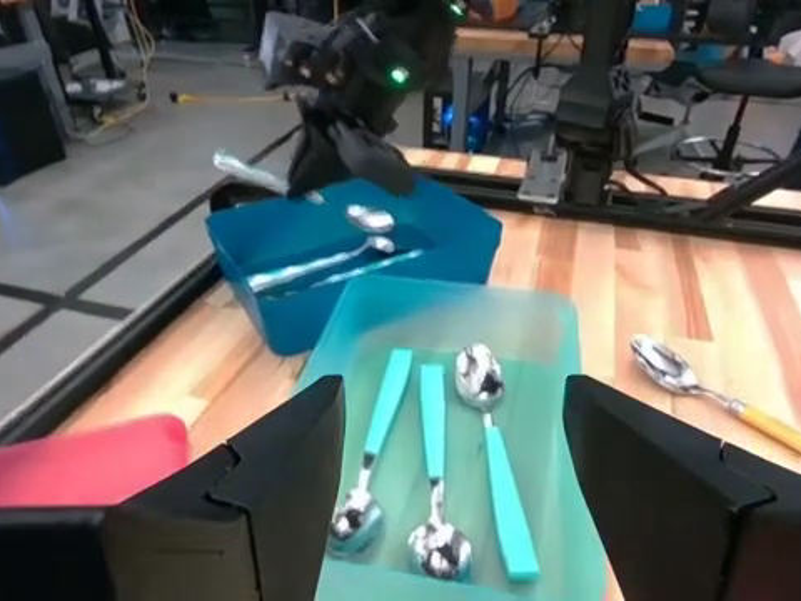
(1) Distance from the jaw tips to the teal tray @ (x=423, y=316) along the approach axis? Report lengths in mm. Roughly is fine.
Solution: 332 mm.
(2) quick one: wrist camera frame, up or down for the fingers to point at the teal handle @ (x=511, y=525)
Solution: Down.
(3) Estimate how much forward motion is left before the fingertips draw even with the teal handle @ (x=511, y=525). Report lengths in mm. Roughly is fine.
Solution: 167 mm.
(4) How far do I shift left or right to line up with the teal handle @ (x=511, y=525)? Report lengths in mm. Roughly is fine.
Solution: 54 mm to the right.
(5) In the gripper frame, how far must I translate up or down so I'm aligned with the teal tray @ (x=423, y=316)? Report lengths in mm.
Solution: 110 mm down.
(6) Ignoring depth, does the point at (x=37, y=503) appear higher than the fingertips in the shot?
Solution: No.
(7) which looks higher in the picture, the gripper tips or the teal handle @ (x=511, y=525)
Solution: The gripper tips.
